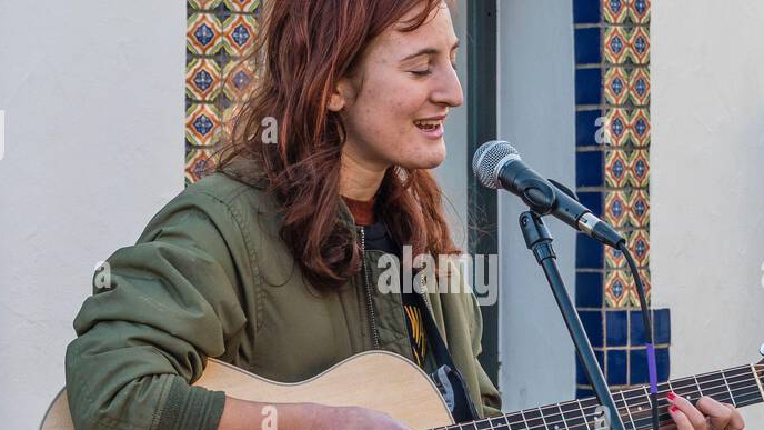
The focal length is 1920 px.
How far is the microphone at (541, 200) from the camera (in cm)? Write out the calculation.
Edge pixels: (483, 144), (620, 250)
Physical size parallel to the image plane ≈ 23.8 cm
Size in pixels = √((620 − 483)² + (250 − 144)²) = 173 px
Distance from the camera = focal length × physical size ÷ size in pixels = 1920 × 23.8 ÷ 173 = 264.1 cm
